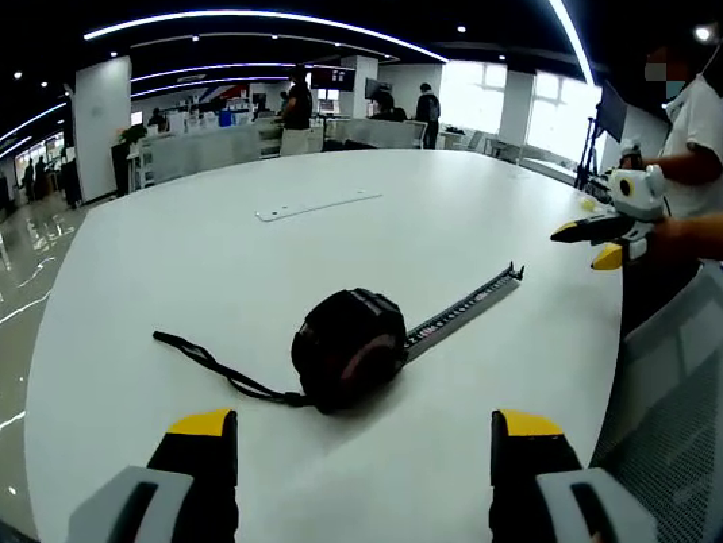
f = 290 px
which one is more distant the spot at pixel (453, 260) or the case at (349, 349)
the spot at pixel (453, 260)
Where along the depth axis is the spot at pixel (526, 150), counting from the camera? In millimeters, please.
Around 4454 mm.
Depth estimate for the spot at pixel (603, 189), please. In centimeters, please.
Its depth is about 143.3 cm.
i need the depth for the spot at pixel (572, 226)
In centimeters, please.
The camera is 31.6 cm from the spot at pixel (572, 226).
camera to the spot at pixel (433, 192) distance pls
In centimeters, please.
The depth is 73.6 cm.
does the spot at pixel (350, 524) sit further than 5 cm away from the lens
yes
